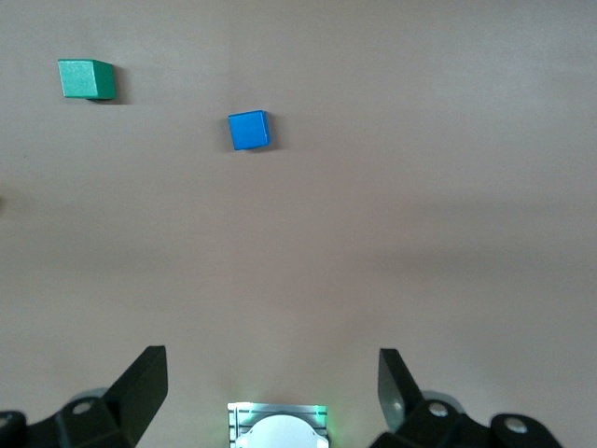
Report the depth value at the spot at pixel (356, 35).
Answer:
52 cm.
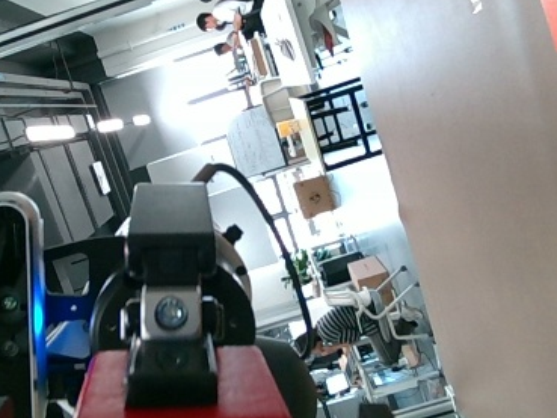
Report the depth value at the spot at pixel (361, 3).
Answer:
114 cm.
